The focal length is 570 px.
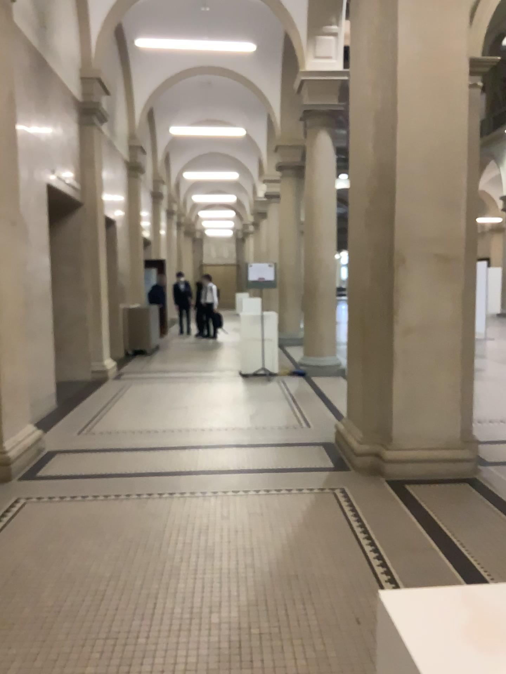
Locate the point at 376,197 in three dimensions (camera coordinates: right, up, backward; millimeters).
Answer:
(989, 1047, -4477)

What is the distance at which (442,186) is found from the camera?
430 centimetres

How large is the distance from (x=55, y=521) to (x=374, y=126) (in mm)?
3659

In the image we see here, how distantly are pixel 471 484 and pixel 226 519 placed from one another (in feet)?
6.12

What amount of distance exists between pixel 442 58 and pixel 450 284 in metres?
1.68

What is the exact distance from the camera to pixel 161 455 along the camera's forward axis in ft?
15.9

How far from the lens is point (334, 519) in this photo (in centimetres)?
363

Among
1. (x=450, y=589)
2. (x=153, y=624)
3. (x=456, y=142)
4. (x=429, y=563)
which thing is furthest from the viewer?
(x=456, y=142)

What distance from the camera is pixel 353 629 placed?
8.14ft

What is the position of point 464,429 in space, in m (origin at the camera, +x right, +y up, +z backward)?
(1.71, -0.80, -4.55)

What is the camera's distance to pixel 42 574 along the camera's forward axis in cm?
298

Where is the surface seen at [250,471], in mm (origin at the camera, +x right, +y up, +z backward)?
(-12, -1130, -4504)

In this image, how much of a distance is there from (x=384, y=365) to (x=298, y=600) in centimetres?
228

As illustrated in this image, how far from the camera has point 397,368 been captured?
14.5 feet

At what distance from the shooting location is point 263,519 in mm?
3635

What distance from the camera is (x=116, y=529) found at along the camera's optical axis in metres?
3.48

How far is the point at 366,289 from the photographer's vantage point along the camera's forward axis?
4.59 meters

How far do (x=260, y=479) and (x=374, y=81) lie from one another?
3.19 metres

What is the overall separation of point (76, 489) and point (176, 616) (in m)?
1.81

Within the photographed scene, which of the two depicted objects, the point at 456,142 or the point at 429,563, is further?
the point at 456,142

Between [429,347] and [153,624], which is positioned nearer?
[153,624]

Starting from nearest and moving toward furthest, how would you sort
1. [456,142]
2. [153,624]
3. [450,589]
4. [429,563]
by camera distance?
[450,589] < [153,624] < [429,563] < [456,142]
